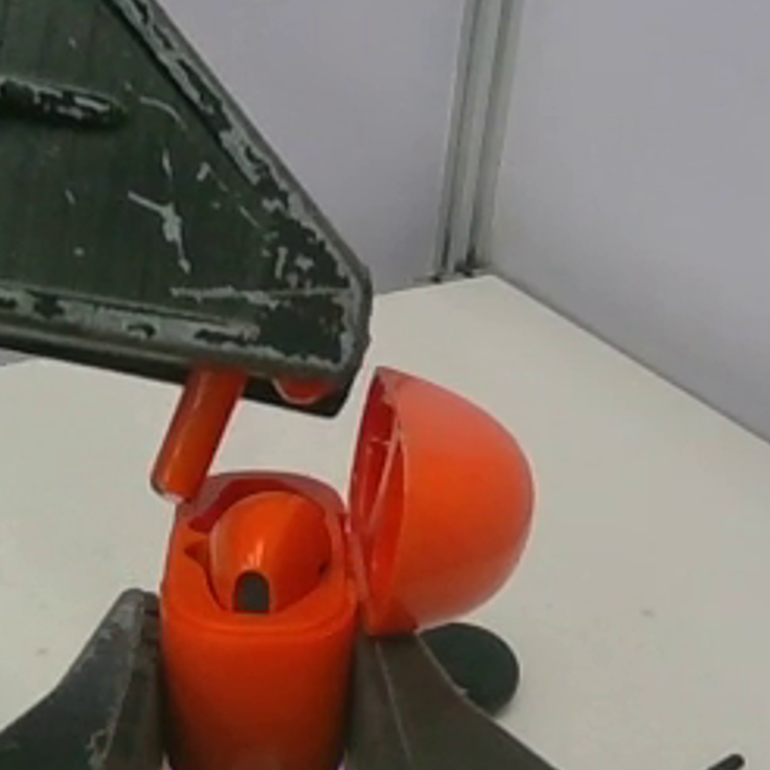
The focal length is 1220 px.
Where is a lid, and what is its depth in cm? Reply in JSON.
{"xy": [455, 502], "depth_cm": 12.0}
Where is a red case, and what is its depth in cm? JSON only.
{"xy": [264, 718], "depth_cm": 12.0}
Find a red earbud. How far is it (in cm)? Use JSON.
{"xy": [198, 430], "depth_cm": 13.7}
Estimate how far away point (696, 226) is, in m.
0.75
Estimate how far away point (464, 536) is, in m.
0.12
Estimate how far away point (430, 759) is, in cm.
9.3
